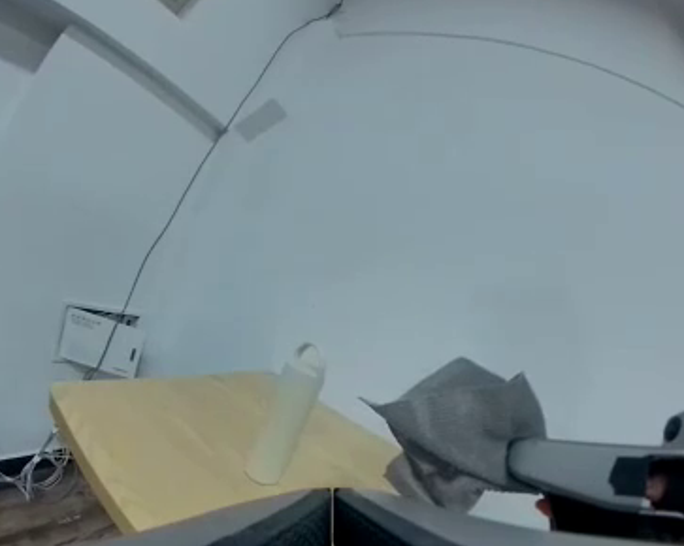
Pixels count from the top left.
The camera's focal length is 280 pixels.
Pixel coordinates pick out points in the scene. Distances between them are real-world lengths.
Point column 95, row 142 and point column 285, row 256 are 70.3 centimeters apart.
Point column 374, row 381 and point column 338, row 172 are 65.7 centimeters apart.
Point column 93, row 206 and point column 558, row 330 are 135.6 centimeters apart.
